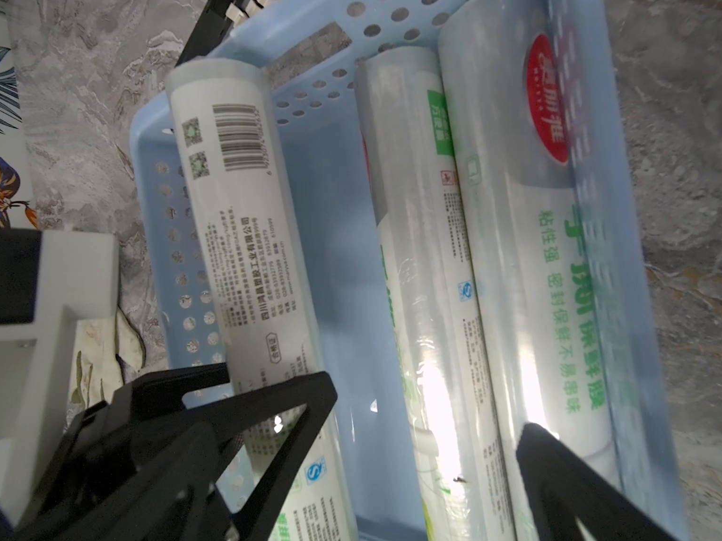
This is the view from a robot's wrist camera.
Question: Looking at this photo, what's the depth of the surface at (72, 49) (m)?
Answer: Around 0.427 m

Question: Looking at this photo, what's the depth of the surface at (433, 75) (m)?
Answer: Around 0.158 m

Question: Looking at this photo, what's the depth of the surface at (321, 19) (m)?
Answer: Around 0.141 m

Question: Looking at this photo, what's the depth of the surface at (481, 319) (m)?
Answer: Around 0.163 m

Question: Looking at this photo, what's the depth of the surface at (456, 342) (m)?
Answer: Around 0.160 m

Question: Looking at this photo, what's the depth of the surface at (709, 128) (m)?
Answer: Around 0.135 m

